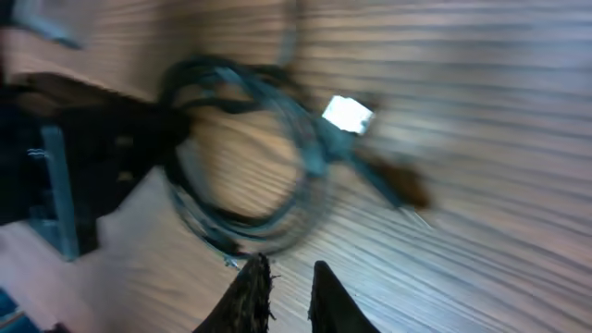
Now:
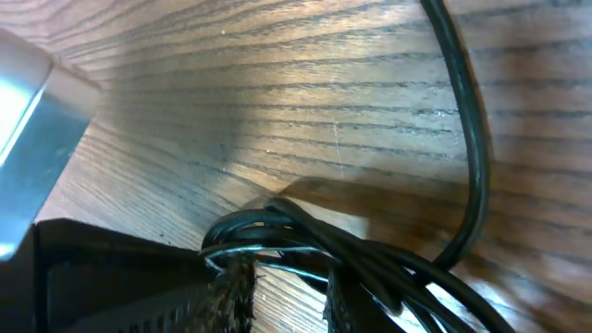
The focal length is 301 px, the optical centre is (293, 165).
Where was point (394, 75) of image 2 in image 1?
[338, 71]
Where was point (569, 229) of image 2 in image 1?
[416, 160]
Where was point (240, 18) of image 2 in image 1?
[250, 24]
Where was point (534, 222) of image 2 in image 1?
[402, 157]
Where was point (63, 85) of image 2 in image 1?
moved
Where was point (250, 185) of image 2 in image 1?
[244, 136]
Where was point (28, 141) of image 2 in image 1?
moved
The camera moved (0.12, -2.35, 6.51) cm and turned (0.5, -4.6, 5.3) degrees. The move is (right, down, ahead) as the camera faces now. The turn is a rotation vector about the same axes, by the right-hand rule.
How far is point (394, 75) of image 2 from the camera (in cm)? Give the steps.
Match in image 1: (338, 71)
Lens distortion: small
Without the rotation = (338, 71) rotated by (-0.5, 4.6, -5.3) degrees = (354, 68)
Shift in x = 354 - 394 = -40 px
Pixels from centre = 354 - 293 = 61 px
Depth = (focal length × move right - pixels from centre × move ahead) / shift = (301 × 0.12 - 61 × 6.51) / (-40) = (36.12 - 397.11) / (-40) = -360.99 / (-40) = 9.0 cm
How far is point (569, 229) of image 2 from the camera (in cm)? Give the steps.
Match in image 1: (416, 160)
Lens distortion: small
Without the rotation = (416, 160) rotated by (-0.5, 4.6, -5.3) degrees = (444, 150)
Shift in x = 444 - 569 = -125 px
Pixels from centre = 444 - 293 = 151 px
Depth = (focal length × move right - pixels from centre × move ahead) / shift = (301 × 0.12 - 151 × 6.51) / (-125) = (36.12 - 983.01) / (-125) = -946.89 / (-125) = 7.6 cm
